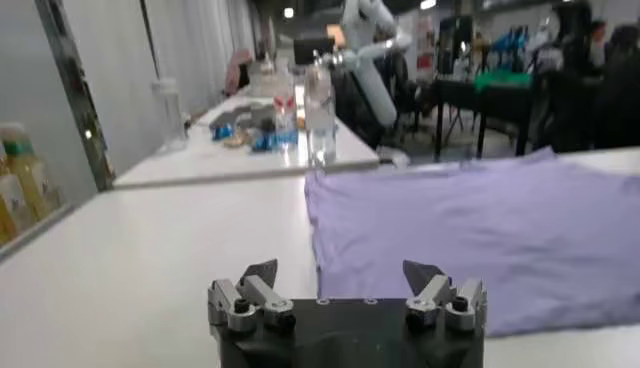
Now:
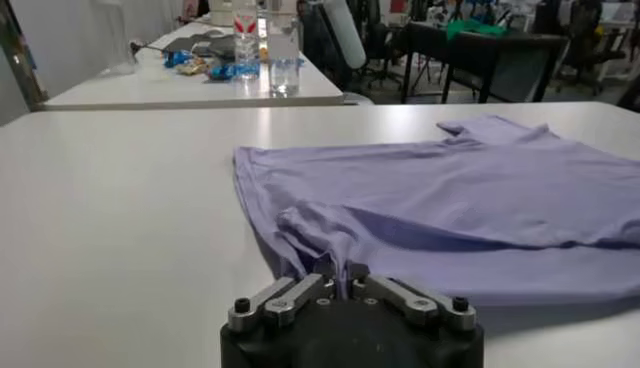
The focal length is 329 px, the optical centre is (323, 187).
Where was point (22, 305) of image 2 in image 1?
out of view
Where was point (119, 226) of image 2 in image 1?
[177, 305]
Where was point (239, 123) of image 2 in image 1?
[283, 193]
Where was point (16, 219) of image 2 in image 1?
[87, 299]
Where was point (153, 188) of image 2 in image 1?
[207, 263]
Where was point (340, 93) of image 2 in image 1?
[375, 156]
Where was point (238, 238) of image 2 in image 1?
hidden
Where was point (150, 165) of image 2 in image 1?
[203, 240]
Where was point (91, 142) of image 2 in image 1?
[150, 218]
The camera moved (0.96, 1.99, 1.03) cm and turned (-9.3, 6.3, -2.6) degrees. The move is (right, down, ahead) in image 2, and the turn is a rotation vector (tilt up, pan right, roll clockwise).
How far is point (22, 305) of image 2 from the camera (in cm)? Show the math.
In image 1: out of view, so can't triangulate
Depth by eye ≈ 23.4 cm
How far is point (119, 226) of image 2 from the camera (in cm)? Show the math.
In image 1: (177, 305)
Lens distortion: small
With the camera's turn undone = (177, 305) rotated by (9.3, -6.3, 2.6) degrees = (135, 245)
Disparity in y = 245 - 226 = 19 px
Pixels from centre = 245 - 187 = 58 px
Depth = (focal length × move down - pixels from centre × move ahead) / disparity = (329 × 1.99 - 58 × 1.03) / 19 = (654.71 - 59.74) / 19 = 594.97 / 19 = 31.3 cm
